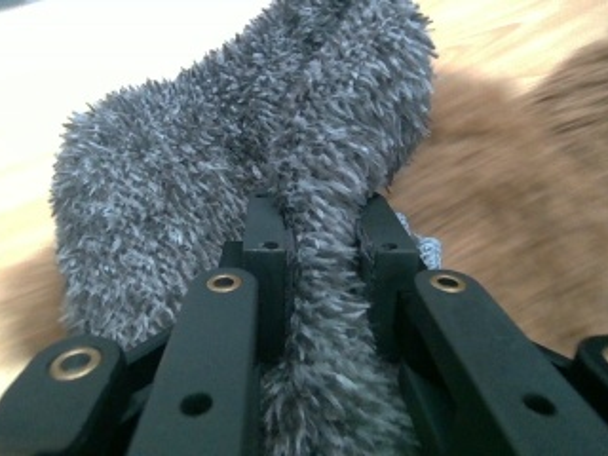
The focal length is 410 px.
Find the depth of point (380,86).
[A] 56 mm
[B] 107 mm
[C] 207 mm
B

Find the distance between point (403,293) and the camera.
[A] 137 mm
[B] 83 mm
B

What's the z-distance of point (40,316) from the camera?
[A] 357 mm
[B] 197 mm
B

